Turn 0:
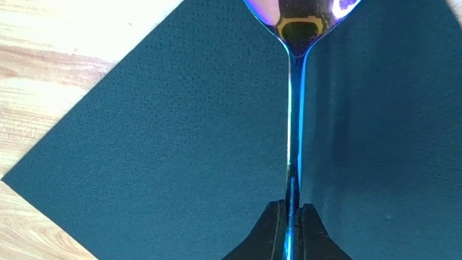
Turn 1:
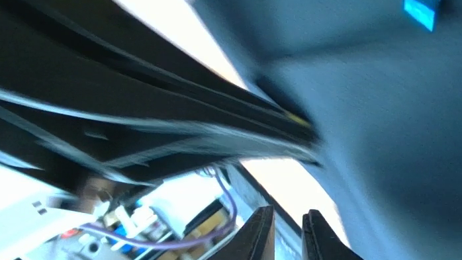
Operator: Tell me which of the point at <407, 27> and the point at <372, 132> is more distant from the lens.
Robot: point at <372, 132>
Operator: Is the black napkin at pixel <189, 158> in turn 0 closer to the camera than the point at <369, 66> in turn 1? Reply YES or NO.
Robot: NO.
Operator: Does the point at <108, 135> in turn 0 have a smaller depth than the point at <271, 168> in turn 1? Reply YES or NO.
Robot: YES.
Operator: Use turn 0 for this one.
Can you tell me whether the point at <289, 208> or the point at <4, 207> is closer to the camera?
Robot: point at <289, 208>
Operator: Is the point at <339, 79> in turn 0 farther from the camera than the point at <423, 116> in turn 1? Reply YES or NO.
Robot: YES.
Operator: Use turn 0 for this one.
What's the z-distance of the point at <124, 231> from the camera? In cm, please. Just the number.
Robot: 21.0
